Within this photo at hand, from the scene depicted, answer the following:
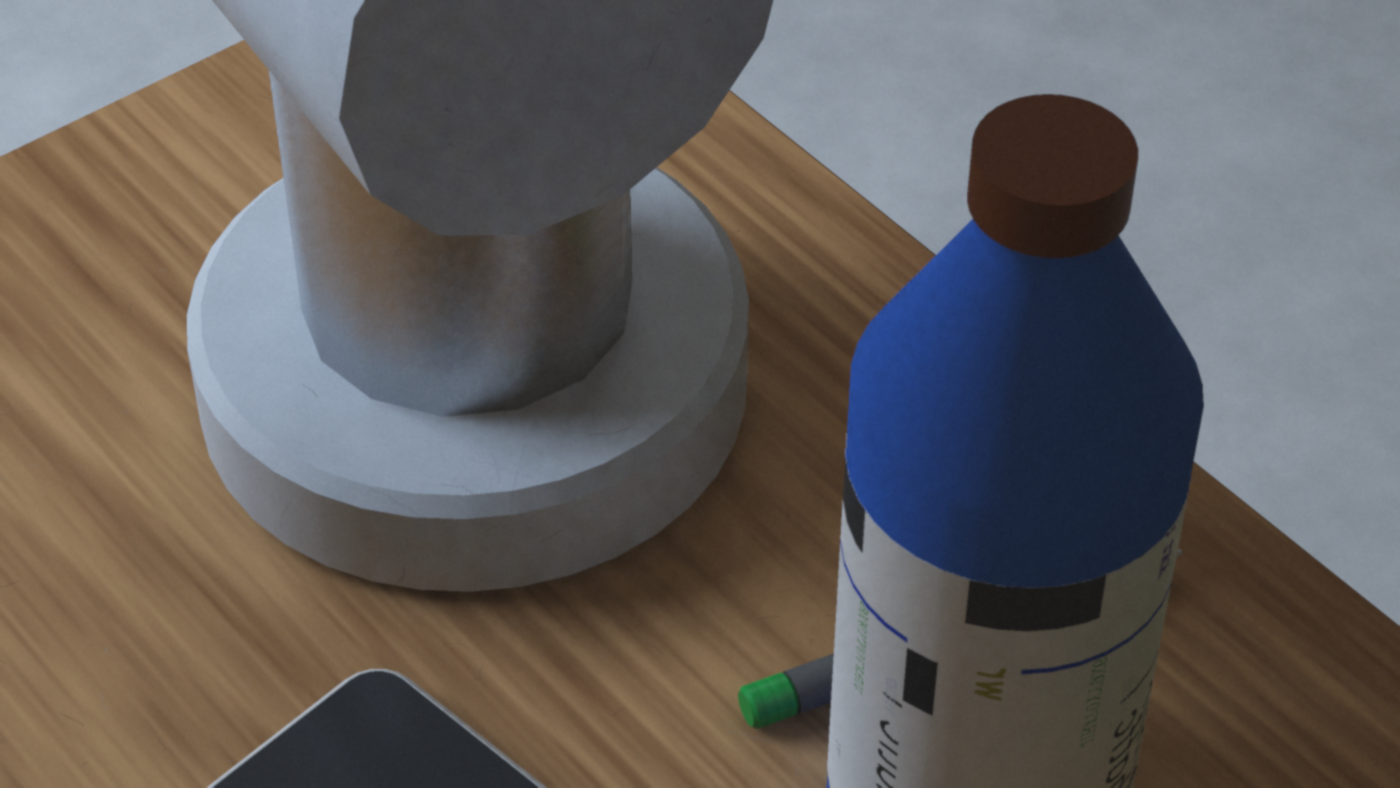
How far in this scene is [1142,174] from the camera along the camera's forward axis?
5.706 ft

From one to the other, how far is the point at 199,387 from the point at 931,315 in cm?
24.2

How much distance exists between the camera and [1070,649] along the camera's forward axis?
578 mm

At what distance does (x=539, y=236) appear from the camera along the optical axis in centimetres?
67.7

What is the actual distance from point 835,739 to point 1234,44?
125.3cm

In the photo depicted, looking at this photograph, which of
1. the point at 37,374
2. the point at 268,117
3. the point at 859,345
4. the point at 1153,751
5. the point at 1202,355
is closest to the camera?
the point at 859,345

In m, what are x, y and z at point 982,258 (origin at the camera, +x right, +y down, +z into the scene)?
(0.052, -0.025, 0.538)

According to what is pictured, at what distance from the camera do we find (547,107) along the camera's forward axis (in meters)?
0.624

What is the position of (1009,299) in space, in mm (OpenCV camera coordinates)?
(57, -17, 535)

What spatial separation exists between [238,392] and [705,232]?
0.421ft

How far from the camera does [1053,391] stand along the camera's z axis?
21.23 inches

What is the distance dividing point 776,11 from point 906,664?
1.286m

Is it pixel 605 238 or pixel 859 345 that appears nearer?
pixel 859 345

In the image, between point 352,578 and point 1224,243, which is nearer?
point 352,578

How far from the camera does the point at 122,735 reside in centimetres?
68.8

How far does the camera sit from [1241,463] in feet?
5.184

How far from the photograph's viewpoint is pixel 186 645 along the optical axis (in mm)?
707
